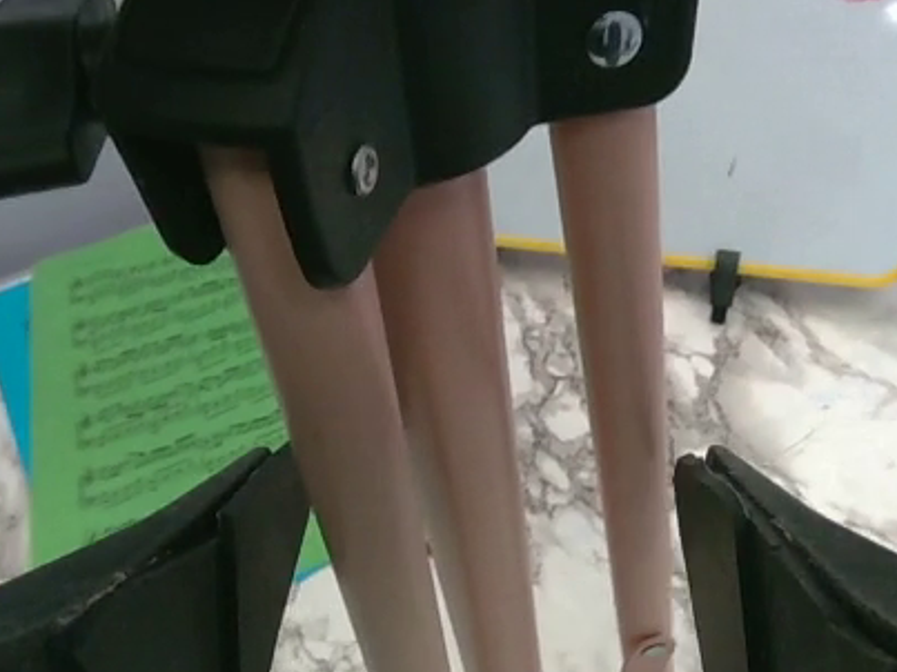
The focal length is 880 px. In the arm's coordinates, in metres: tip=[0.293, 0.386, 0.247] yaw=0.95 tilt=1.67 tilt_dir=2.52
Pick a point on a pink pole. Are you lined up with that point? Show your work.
Pink pole: at (628, 248)
Where the gripper would land if it went straight down: (495, 470)
Offset right in the picture ≈ 0.022 m
Offset up in the picture ≈ 0.009 m
Picture right, in the arm's axes = (cos(yaw), sin(yaw)) = (cos(0.95), sin(0.95)) = (0.582, 0.813)
Picture up, in the arm's axes = (-sin(yaw), cos(yaw)) = (-0.813, 0.582)
Move = offset right × picture right + offset up × picture up = 0.022 × (0.582, 0.813) + 0.009 × (-0.813, 0.582) = (0.005, 0.023) m
Target = tip + move = (0.293, 0.386) + (0.005, 0.023) = (0.298, 0.409) m
Distance to move = √(0.005² + 0.023²) = 0.024 m
Lined up (within 0.02 m)? 0.024 ≥ 0.02, so no
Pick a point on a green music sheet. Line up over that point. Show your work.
Green music sheet: at (154, 392)
Where the gripper would land if it went straight down: (495, 470)
Offset right in the picture ≈ -0.207 m
Offset up in the picture ≈ 0.233 m
Picture right, in the arm's axes = (cos(yaw), sin(yaw)) = (cos(0.95), sin(0.95)) = (0.582, 0.813)
Picture up, in the arm's axes = (-sin(yaw), cos(yaw)) = (-0.813, 0.582)
Move = offset right × picture right + offset up × picture up = -0.207 × (0.582, 0.813) + 0.233 × (-0.813, 0.582) = (-0.310, -0.033) m
Target = tip + move = (0.293, 0.386) + (-0.310, -0.033) = (-0.017, 0.353) m
Distance to move = √((-0.310)² + (-0.033)²) = 0.312 m
Already lined up (within 0.02 m)? 0.312 ≥ 0.02, so no
